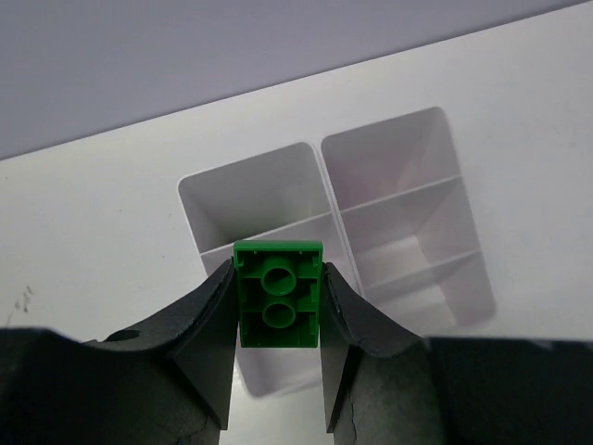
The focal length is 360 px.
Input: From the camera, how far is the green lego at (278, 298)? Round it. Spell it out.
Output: thirteen centimetres
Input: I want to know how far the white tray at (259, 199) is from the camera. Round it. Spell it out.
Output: twenty-nine centimetres
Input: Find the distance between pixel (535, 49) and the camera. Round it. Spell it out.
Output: forty-four centimetres
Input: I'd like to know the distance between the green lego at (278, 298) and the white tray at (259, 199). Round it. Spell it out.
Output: seventeen centimetres
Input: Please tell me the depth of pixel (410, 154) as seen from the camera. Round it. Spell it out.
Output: thirty centimetres
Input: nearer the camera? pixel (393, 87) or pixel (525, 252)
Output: pixel (525, 252)
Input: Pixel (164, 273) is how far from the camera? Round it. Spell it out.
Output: thirty-five centimetres
